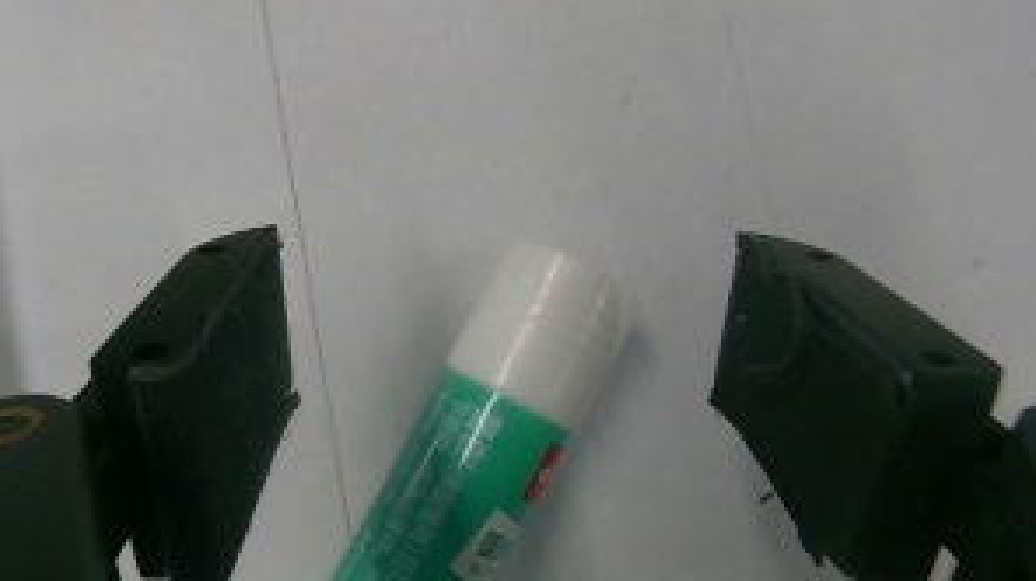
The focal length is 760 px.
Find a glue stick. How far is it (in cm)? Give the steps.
Location: (544, 330)
Edges: (384, 490), (504, 555)
Size in the image = sqrt((504 - 384)^2 + (555 - 490)^2) = 136 px
Real size ≈ 2.2 cm
Distance = focal length * real size / size in the image = 760 * 2.2 / 136 = 12.3 cm
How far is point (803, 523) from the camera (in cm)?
9.3
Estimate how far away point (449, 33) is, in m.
0.15
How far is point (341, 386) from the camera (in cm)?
14.9
